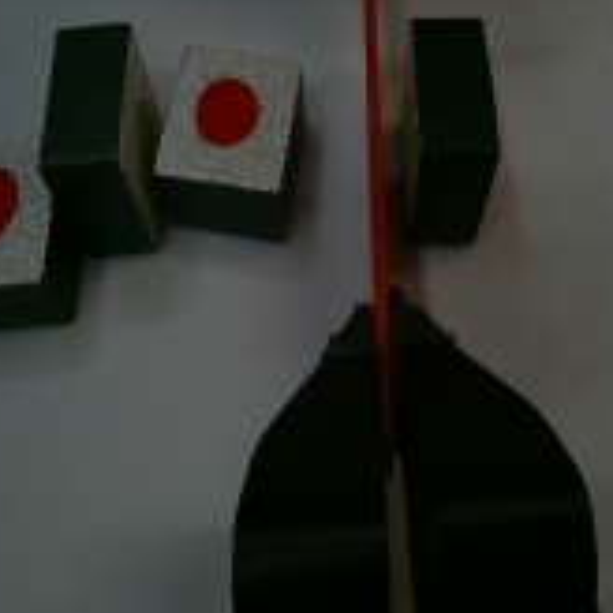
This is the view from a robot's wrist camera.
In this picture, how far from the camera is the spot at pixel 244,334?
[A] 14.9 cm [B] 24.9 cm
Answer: [A]
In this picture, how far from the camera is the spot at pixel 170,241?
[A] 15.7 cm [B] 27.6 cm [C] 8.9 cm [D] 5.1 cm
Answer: [A]
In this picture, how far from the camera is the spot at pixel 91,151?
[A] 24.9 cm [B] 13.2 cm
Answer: [B]
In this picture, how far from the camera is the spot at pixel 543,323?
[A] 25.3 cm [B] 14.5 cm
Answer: [B]
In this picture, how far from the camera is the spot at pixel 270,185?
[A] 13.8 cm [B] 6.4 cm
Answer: [A]
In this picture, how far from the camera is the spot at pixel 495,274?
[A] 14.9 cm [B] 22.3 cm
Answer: [A]
